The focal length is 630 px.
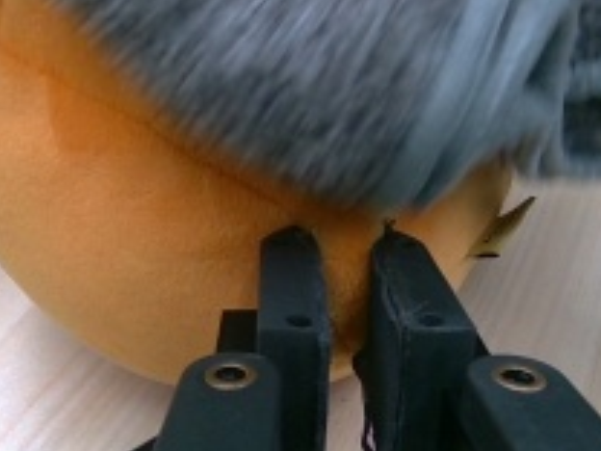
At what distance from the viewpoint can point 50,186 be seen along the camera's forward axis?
0.10 m

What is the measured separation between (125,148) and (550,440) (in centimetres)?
8.1

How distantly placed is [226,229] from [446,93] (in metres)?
0.04

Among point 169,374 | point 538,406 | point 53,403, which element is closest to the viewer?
point 538,406

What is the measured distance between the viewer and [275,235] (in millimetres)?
98

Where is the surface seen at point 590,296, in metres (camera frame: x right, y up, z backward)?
(0.092, -0.023, -0.200)

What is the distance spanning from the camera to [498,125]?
9.5cm

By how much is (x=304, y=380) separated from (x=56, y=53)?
0.06 metres

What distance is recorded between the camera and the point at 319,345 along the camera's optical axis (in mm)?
77

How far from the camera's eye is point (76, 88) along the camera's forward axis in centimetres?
10.0

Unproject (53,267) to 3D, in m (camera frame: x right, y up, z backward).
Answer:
(-0.041, -0.007, -0.102)

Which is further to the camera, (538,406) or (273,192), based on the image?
(273,192)

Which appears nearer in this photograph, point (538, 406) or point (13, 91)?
point (538, 406)

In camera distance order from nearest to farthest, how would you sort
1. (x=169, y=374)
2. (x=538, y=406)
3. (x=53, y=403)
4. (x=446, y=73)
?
1. (x=538, y=406)
2. (x=446, y=73)
3. (x=169, y=374)
4. (x=53, y=403)

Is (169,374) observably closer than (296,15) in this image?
No

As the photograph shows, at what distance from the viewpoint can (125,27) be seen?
3.56 inches

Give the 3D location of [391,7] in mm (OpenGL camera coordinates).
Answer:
(13, 30, -88)

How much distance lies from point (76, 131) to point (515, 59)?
70 millimetres

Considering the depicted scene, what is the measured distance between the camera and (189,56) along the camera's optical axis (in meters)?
0.09

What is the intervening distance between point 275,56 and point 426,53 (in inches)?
0.81

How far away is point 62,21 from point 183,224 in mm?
34

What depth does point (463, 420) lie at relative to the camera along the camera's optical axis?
7.1 cm

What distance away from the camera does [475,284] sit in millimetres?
198
